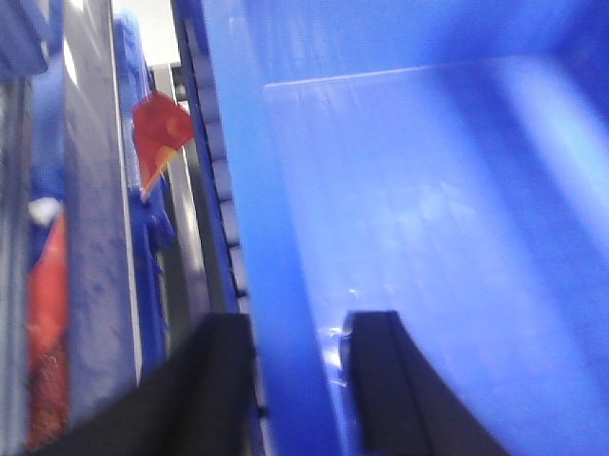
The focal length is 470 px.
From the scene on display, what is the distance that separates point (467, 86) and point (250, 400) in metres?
0.337

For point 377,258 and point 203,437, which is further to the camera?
point 377,258

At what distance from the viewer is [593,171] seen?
1.125 ft

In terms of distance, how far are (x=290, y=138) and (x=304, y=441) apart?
24.9cm

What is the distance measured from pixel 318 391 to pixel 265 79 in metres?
0.283

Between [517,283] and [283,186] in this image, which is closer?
[283,186]

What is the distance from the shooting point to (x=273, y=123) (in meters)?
0.351

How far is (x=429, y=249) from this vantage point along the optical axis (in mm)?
302

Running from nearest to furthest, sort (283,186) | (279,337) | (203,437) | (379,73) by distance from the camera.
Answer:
(203,437)
(279,337)
(283,186)
(379,73)

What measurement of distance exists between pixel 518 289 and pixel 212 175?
0.224 m

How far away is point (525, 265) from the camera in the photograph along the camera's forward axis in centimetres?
30.1

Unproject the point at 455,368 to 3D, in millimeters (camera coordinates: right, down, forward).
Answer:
(91, 91, 266)

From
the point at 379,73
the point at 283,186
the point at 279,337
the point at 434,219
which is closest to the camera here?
the point at 279,337

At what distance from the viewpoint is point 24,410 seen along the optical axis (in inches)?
11.49

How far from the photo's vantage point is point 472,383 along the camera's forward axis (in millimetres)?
264

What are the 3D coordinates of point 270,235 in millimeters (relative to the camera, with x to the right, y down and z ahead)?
(-8, 10, 163)

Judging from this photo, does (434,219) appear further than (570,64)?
No

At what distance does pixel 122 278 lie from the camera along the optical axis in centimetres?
31.3

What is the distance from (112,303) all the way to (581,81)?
390mm

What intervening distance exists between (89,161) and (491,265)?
28.8 cm

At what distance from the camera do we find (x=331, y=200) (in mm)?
317

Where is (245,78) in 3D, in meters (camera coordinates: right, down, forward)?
(-0.020, -0.055, 0.202)

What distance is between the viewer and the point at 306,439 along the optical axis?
0.396ft
